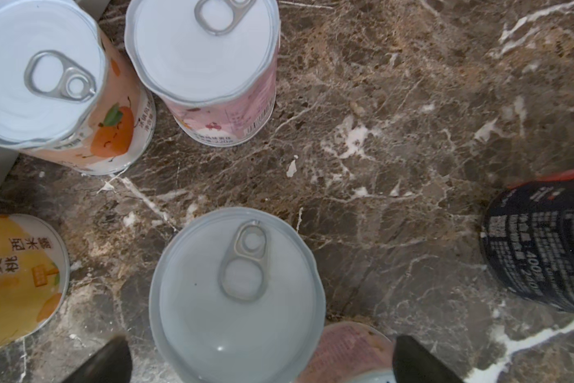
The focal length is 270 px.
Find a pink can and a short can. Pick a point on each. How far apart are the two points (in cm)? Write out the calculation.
Pink can: pixel (203, 22), depth: about 13.2 cm
Short can: pixel (48, 93), depth: about 12.8 cm
Gap in the image plane: about 7.9 cm
Depth gap = 13.2 - 12.8 = 0.4 cm
Total distance = sqrt(gap in the image plane^2 + depth gap^2) = sqrt(7.9^2 + 0.4^2) = 7.9 cm
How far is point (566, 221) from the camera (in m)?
0.126
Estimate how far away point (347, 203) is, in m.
0.182
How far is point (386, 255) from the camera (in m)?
0.178
